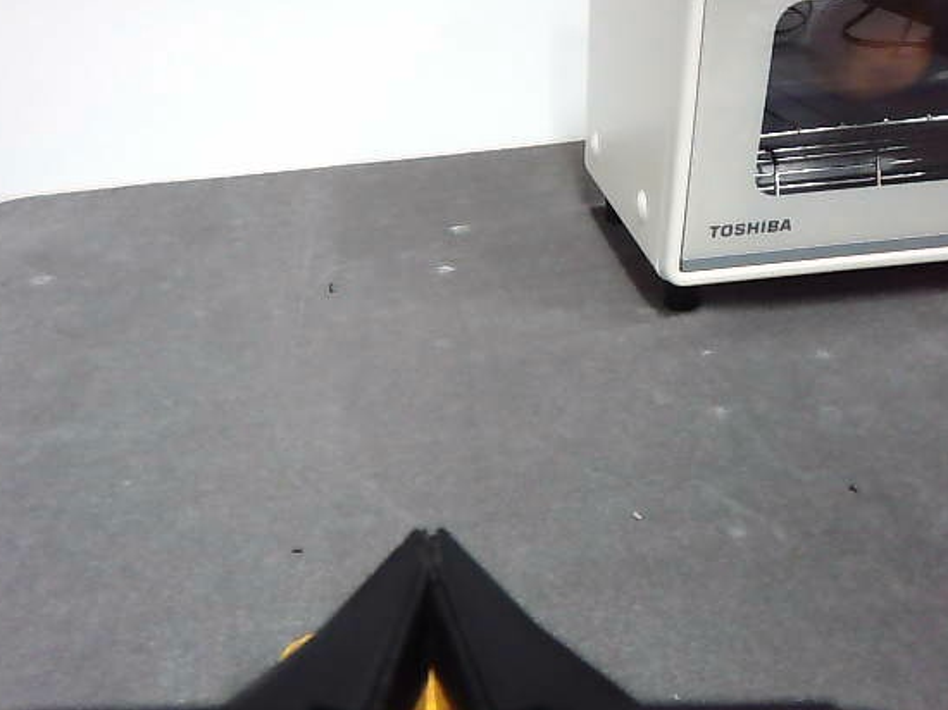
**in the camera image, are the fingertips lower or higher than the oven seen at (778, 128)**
Lower

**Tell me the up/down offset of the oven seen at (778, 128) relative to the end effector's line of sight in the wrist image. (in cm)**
6.0 up

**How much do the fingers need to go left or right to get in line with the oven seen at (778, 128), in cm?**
16.3 to the right

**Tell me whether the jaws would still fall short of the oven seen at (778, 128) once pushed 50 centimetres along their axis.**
No

